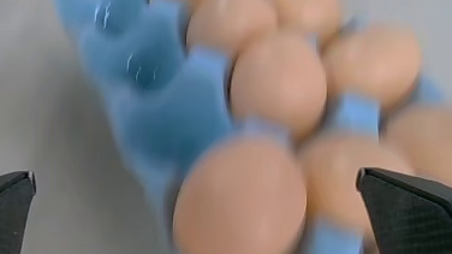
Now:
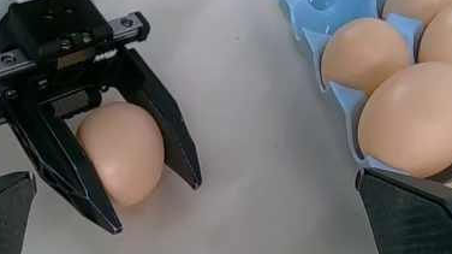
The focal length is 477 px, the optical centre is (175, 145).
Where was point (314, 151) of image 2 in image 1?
[129, 232]
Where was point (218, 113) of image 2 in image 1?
hidden
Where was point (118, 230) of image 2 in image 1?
out of view
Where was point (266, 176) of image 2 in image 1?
out of view
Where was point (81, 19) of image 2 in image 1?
out of view
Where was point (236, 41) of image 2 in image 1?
[19, 80]
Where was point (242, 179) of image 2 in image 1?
out of view
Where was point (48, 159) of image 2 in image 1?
out of view
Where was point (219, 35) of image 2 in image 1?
out of view
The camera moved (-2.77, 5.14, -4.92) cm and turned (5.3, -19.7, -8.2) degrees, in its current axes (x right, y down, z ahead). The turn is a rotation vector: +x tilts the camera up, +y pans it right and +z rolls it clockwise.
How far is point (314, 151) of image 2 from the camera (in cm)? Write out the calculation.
Match in image 1: (129, 232)
Lens distortion: small
With the camera's turn undone = (129, 232) rotated by (-5.3, 19.7, 8.2) degrees = (280, 286)
Disparity in y = 286 - 151 = 135 px
Pixels from centre = 286 - 145 = 141 px
Depth = (focal length × move down - pixels from centre × move ahead) / disparity = (477 × 5.14 - 141 × (-4.92)) / 135 = (2451.78 - (-693.72)) / 135 = 3145.5 / 135 = 23.3 cm
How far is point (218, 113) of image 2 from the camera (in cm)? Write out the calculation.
Match in image 1: hidden, so can't triangulate
Estimated depth ≈ 25.5 cm
